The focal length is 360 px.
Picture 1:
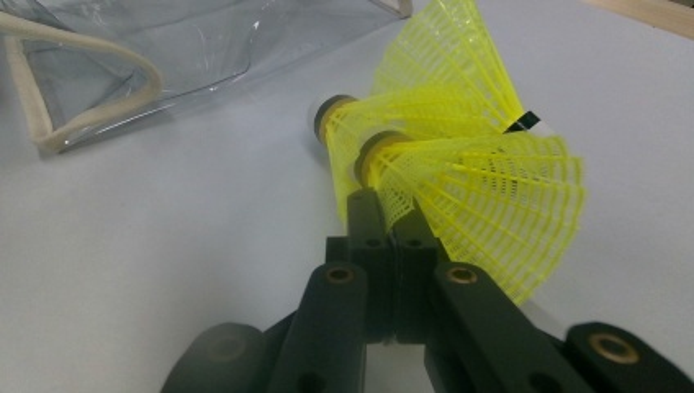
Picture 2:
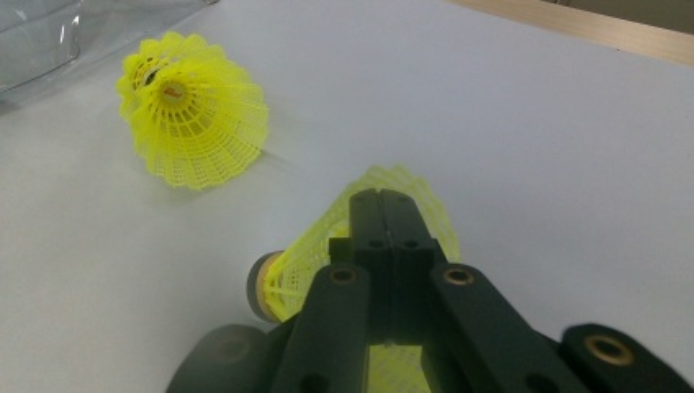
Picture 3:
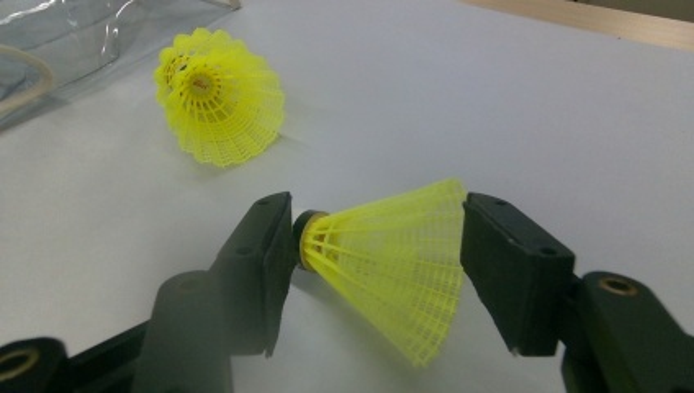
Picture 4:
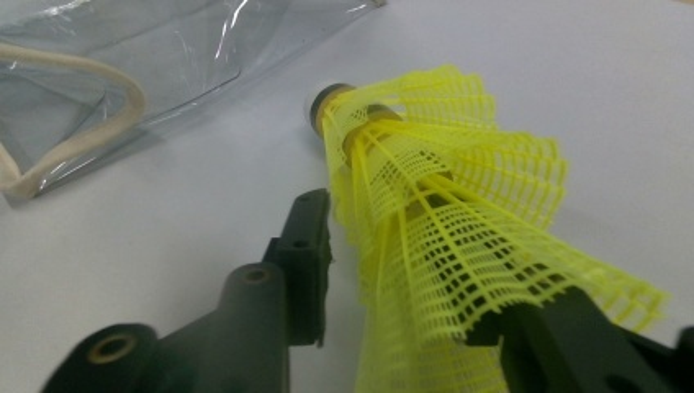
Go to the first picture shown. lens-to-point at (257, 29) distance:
25.7 centimetres
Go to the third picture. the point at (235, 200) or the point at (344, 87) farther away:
the point at (344, 87)
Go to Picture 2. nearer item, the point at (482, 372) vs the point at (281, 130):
the point at (482, 372)
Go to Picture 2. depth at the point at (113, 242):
16.8 centimetres
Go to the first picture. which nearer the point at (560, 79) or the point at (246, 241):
the point at (246, 241)
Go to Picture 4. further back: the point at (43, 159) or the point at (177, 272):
the point at (43, 159)
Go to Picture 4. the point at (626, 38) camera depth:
20.8 centimetres
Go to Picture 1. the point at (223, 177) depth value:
17.0 centimetres
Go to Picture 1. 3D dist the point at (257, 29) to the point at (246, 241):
17.9 centimetres
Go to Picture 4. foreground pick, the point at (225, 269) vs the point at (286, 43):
the point at (225, 269)
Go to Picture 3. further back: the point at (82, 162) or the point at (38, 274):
the point at (82, 162)
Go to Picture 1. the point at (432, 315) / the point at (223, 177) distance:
12.7 centimetres
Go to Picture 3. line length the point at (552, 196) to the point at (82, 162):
27.6 centimetres
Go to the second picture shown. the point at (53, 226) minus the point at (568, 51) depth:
-8.8 centimetres
